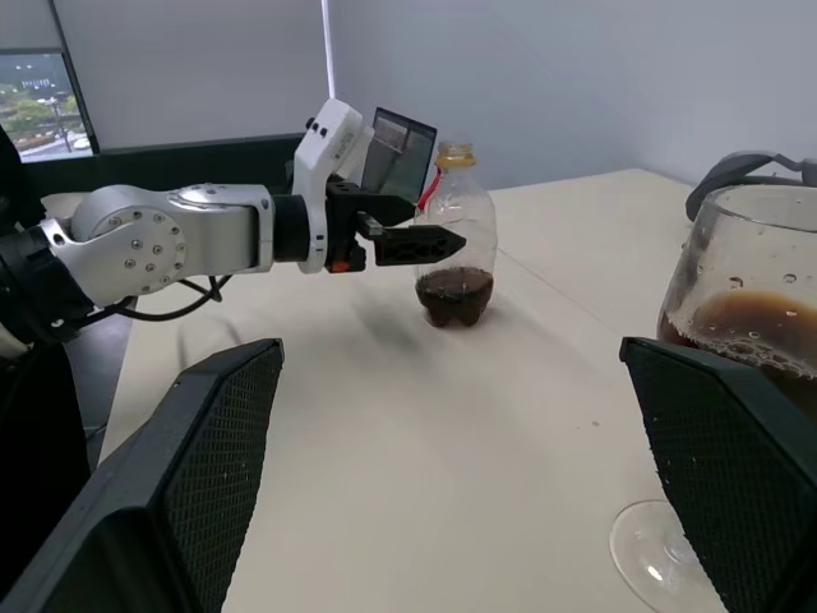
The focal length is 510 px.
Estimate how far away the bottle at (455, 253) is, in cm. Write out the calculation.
Physical size ≈ 14.5 cm
Opposite edges: (454, 143), (457, 319)
Size in pixels = √((457 − 454)² + (319 − 143)²) = 176 px
Depth = focal length × physical size / size in pixels = 510 × 14.5 / 176 = 42.0 cm
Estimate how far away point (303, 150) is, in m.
0.342
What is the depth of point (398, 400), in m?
0.357
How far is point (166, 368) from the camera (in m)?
0.393
